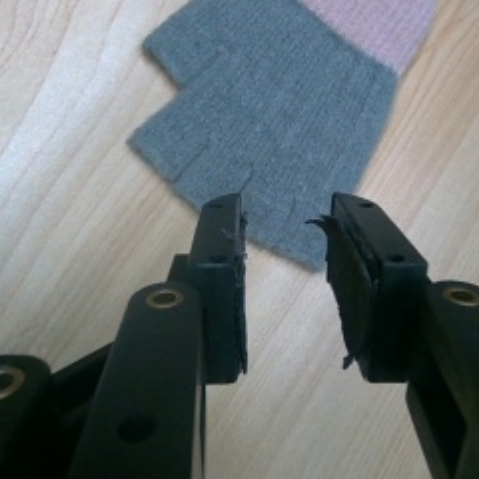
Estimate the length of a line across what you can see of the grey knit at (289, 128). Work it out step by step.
Physical size ≈ 9.4 cm
Edges: (169, 73), (365, 163)
Size in pixels = sqrt((365 - 169)^2 + (163 - 73)^2) = 216 px
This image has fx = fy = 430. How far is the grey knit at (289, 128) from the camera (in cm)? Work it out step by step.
Distance from the camera = focal length * physical size / size in pixels = 430 * 9.4 / 216 = 18.7 cm
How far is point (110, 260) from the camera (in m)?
0.169
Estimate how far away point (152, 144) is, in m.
0.175
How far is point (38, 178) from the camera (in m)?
0.167
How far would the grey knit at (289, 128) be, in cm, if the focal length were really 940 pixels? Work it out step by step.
Distance from the camera = focal length * physical size / size in pixels = 940 * 9.4 / 216 = 40.9 cm
